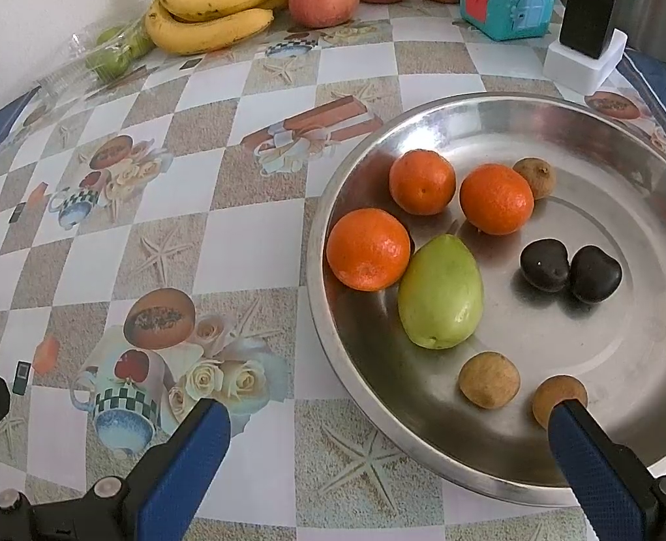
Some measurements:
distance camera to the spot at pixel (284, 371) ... 19.5 centimeters
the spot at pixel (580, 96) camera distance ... 26.4 centimeters
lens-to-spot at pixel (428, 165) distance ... 20.2 centimeters
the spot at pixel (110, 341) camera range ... 22.5 centimeters
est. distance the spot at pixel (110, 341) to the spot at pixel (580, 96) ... 39.6 centimeters
